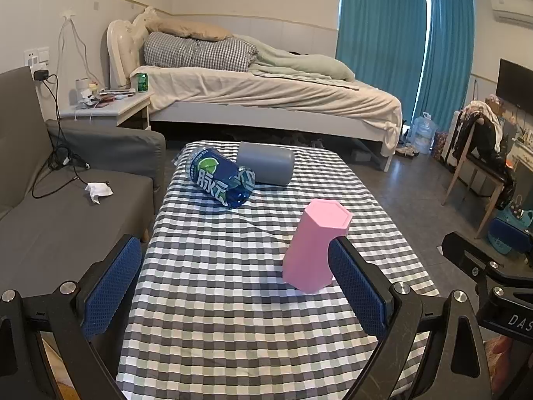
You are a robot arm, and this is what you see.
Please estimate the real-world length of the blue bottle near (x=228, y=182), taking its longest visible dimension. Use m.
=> 0.12 m
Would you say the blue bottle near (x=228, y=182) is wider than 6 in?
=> Nope
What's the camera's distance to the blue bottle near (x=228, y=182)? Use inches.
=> 14 in
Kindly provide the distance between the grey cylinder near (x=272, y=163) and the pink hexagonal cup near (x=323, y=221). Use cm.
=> 21 cm
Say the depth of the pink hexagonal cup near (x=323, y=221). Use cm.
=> 22 cm
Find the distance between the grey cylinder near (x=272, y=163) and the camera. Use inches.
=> 16 in
